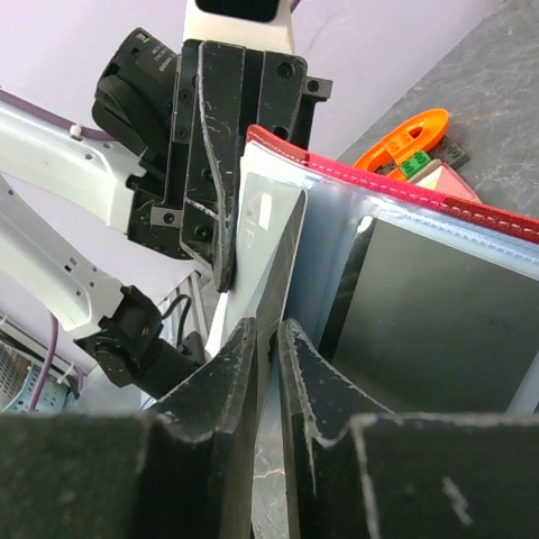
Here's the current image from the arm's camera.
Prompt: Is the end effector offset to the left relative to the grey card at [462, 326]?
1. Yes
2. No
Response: 1. Yes

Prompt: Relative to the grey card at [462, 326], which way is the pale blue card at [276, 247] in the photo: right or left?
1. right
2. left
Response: 2. left

